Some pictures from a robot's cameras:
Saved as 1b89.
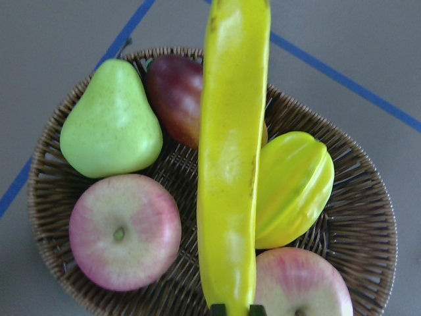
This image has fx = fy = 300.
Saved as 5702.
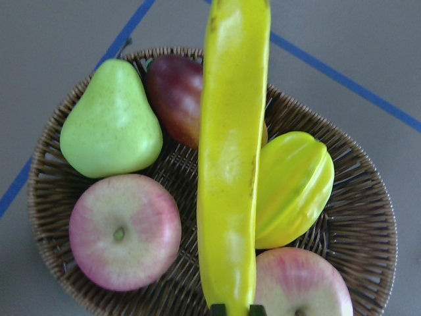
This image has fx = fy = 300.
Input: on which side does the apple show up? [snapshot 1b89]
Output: Left.
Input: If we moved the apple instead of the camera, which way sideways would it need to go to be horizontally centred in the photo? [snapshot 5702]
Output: Right.
